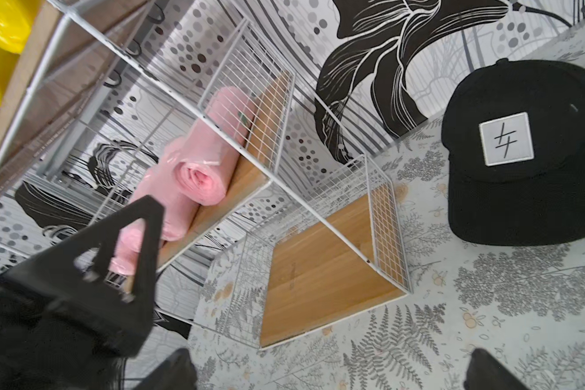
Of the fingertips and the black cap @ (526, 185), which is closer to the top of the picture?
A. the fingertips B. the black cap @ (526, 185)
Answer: B
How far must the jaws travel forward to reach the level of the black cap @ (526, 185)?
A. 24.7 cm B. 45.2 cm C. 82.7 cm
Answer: A
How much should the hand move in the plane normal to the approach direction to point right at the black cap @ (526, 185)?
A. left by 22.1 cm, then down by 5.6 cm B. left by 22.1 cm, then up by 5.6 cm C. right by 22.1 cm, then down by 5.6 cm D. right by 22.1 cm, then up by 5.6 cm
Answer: C
